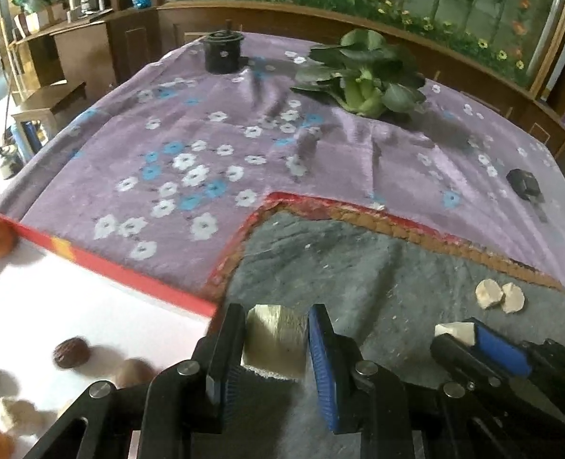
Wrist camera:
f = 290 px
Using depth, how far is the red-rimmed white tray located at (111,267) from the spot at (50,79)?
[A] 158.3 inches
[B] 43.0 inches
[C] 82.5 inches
C
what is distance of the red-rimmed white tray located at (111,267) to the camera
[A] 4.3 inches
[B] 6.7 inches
B
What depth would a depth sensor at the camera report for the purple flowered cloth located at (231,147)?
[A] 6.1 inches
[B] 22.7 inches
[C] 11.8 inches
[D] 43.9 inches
C
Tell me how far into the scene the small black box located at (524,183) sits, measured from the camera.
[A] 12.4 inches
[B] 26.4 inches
A
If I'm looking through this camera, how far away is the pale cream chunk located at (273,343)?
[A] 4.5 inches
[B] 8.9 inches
A
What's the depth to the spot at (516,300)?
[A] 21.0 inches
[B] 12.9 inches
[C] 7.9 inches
C
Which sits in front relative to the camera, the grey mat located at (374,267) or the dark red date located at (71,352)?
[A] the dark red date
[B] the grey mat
A
